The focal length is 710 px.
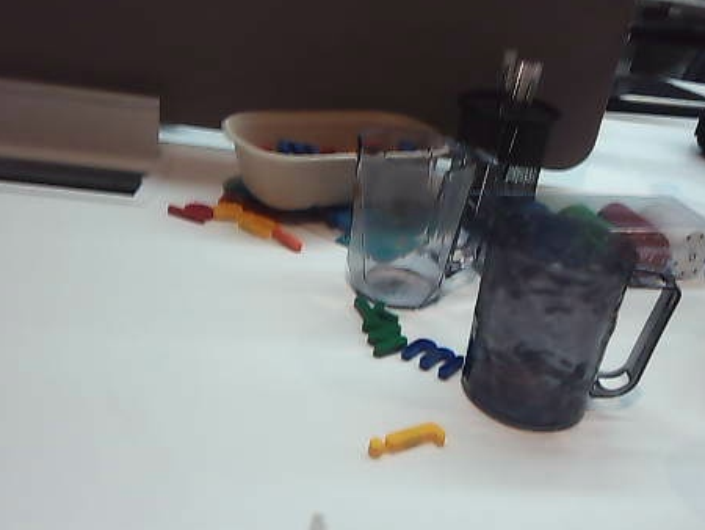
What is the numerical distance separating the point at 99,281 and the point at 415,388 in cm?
21.7

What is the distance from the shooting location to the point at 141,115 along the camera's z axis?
0.655 m

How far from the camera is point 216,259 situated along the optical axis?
1.689 feet

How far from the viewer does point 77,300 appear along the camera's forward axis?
0.446m

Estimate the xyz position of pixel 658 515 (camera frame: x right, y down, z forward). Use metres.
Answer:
(0.147, 0.120, 0.331)

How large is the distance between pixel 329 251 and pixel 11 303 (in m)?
0.215

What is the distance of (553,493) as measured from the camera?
338 millimetres

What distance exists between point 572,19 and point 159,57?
37.8 centimetres

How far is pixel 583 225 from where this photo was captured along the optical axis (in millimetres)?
385

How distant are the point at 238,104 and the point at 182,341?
33.4 cm

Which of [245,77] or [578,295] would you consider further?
[245,77]

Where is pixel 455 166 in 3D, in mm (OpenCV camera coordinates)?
(65, -62, 446)

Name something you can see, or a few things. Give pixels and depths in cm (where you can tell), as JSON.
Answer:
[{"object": "dark smoky mug", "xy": [544, 323], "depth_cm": 35.1}, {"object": "clear measuring cup", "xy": [403, 229]}, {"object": "shallow cream tub", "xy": [332, 156]}]

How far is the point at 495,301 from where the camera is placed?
36.7 cm

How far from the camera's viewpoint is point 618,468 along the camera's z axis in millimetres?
359

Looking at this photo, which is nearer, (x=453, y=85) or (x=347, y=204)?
(x=347, y=204)

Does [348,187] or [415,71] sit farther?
[415,71]

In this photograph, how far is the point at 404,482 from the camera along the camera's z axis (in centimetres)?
33.5
